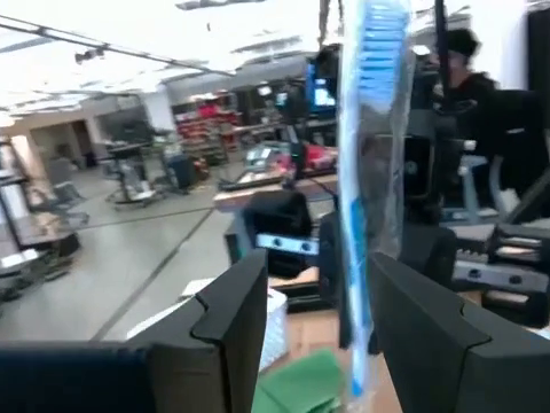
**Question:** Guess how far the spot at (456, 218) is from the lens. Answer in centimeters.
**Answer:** The camera is 205.7 cm from the spot at (456, 218).

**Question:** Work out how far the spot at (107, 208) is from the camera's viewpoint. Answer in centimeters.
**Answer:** 605.7 cm from the camera.

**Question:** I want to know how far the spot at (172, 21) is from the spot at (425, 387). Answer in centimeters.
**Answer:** Straight line: 596.4 cm.

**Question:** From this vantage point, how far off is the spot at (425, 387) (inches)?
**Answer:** That's 2.8 in.

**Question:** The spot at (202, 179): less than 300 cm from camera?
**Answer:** no

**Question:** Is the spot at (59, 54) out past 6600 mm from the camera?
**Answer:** no

